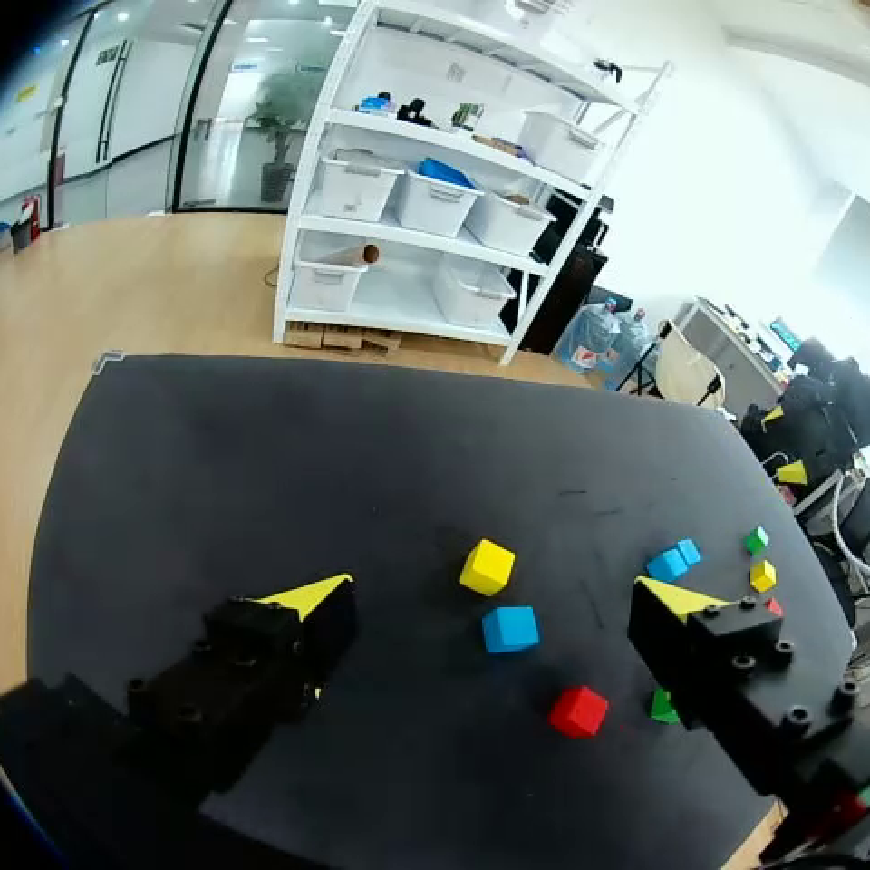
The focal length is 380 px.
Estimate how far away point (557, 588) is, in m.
0.324
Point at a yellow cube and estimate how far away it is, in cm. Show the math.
Pixel: (486, 566)
Opposite edges: (476, 591), (499, 545)
Apparent span = sqrt((499 - 476)^2 + (591 - 545)^2) = 51 px
Actual span ≈ 4.0 cm
Depth = focal length * actual span / apparent span = 380 * 4.0 / 51 = 29.8 cm
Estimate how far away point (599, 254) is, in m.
1.704
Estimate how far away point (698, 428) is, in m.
0.701
